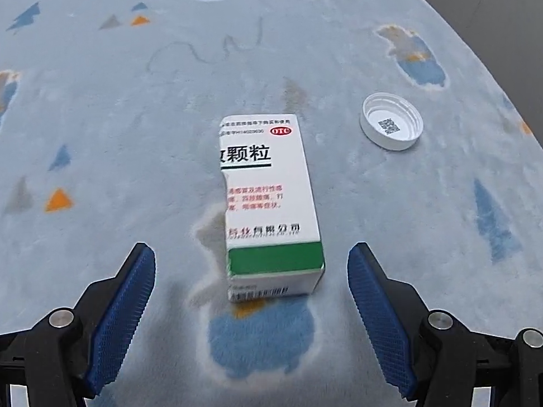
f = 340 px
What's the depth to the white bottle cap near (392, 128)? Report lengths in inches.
7.9 inches

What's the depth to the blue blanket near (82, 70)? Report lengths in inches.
8.7 inches

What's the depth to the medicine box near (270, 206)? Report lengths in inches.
5.2 inches

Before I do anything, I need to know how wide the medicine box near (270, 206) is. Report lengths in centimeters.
3.5 centimeters

